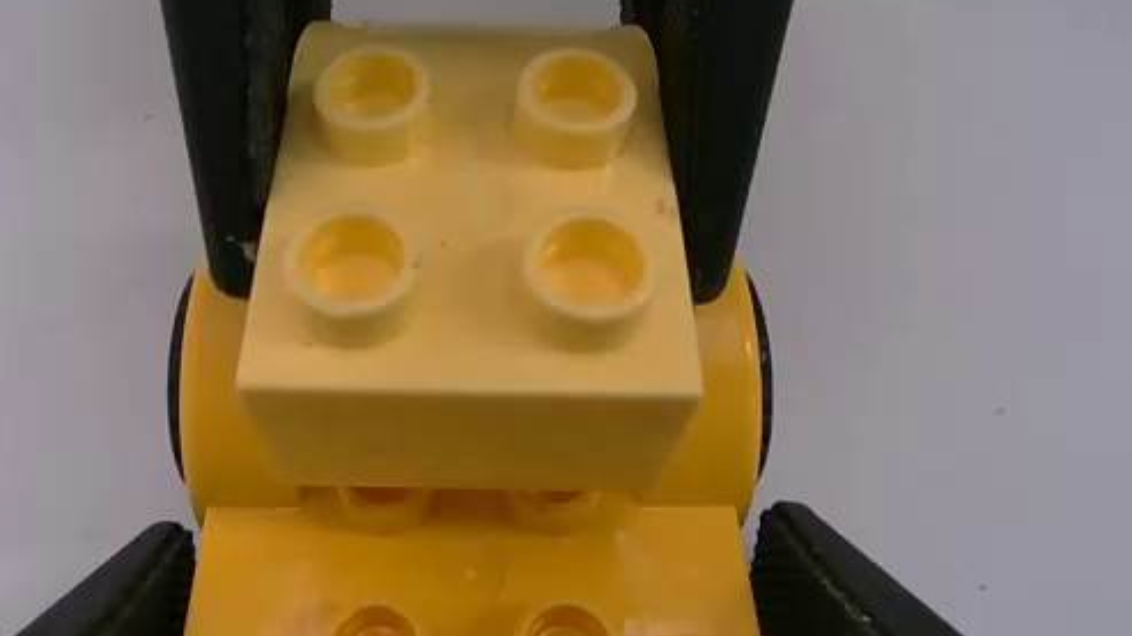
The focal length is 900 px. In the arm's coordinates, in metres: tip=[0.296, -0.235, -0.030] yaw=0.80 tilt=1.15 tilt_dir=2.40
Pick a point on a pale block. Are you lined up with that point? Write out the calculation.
Pale block: pixel (471, 221)
Going straight down, the gripper lands at: (465, 565)
Offset right in the picture ≈ 0.004 m
Offset up in the picture ≈ 0.013 m
Picture right, in the arm's axes = (cos(yaw), sin(yaw)) = (cos(0.80), sin(0.80)) = (0.697, 0.717)
Picture up, in the arm's axes = (-sin(yaw), cos(yaw)) = (-0.717, 0.697)
Move = offset right × picture right + offset up × picture up = 0.004 × (0.697, 0.717) + 0.013 × (-0.717, 0.697) = (-0.007, 0.012) m
Target = tip + move = (0.296, -0.235) + (-0.007, 0.012) = (0.289, -0.223) m
Distance to move = √((-0.007)² + 0.012²) = 0.014 m
Lined up (within 0.02 m)? 0.014 < 0.02, so yes
